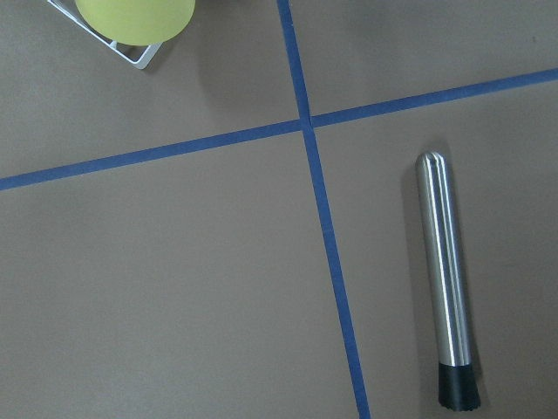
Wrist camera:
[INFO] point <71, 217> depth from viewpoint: 34.6 cm
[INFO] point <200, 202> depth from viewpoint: 34.6 cm
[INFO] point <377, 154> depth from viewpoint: 34.6 cm
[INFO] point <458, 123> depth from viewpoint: 34.6 cm
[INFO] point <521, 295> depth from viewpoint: 34.9 cm
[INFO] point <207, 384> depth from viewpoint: 35.0 cm
